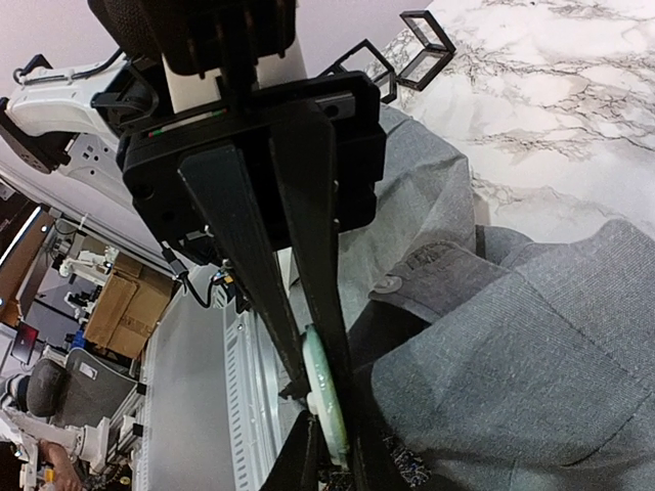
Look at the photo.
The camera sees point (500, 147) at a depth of 280 millimeters.
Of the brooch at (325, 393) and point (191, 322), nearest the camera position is the brooch at (325, 393).
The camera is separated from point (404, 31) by 551 millimeters.
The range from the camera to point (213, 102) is 116 millimeters.
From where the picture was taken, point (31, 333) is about 2412 millimeters away.
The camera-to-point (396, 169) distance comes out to 274 millimeters.
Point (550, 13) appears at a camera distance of 294 millimeters.
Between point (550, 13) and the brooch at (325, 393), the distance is 460 millimeters.
